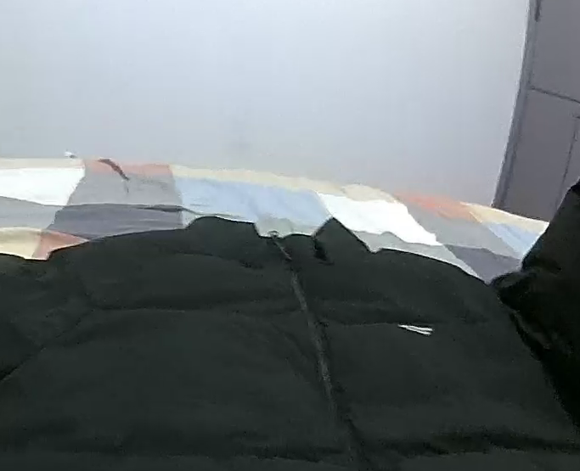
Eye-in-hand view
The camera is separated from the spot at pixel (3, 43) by one hundred sixty centimetres.
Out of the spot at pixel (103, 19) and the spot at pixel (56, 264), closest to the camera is the spot at pixel (56, 264).
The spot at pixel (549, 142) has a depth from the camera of one hundred ninety-four centimetres.
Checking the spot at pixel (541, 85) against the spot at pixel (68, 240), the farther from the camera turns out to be the spot at pixel (541, 85).
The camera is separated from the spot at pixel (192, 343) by forty centimetres.
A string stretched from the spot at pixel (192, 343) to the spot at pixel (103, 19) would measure one hundred sixty-three centimetres.
